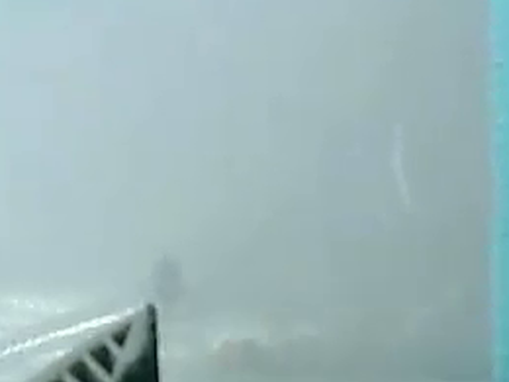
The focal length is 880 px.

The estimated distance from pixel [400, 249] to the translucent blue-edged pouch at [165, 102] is 67mm.
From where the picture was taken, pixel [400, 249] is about 186mm away.
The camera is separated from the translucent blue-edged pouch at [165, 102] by 212mm.
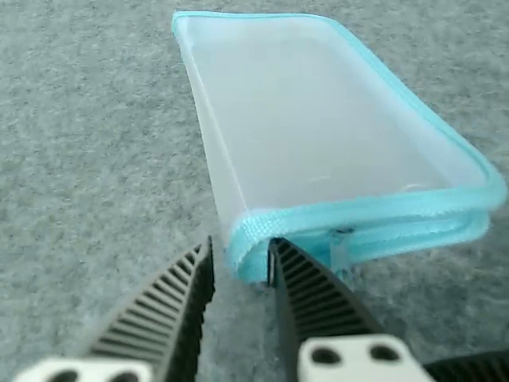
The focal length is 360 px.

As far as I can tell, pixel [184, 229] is 197mm from the camera.
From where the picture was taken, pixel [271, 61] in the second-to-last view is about 207mm away.
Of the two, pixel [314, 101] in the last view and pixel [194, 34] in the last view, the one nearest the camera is pixel [314, 101] in the last view.
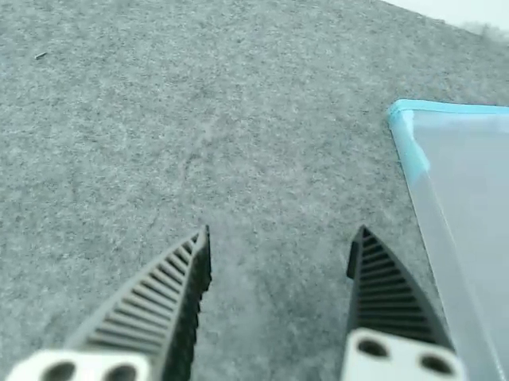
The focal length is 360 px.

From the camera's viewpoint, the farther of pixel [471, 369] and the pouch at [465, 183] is the pouch at [465, 183].
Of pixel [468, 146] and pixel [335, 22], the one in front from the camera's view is pixel [468, 146].
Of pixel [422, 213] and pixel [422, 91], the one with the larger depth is pixel [422, 91].
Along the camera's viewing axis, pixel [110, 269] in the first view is 204mm out.
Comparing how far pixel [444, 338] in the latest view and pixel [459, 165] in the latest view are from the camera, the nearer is pixel [444, 338] in the latest view.
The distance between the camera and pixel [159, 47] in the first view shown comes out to 216mm.
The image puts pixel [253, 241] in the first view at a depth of 198mm.
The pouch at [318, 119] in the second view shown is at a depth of 212mm.
